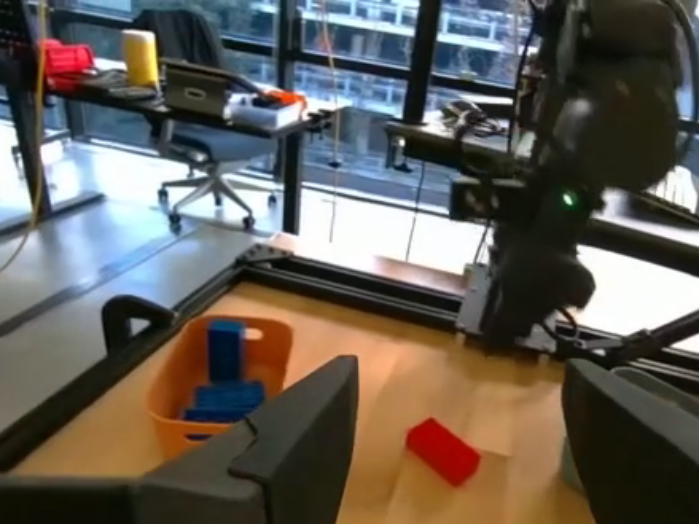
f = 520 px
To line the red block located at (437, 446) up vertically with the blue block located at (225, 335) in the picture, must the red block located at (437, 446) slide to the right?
no
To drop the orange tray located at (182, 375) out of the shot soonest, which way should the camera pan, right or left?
right
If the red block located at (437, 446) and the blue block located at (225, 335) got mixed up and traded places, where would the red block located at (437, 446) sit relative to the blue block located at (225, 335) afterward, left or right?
left
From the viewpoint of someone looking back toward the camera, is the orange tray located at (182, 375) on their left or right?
right
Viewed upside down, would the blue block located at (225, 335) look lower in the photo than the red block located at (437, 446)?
yes
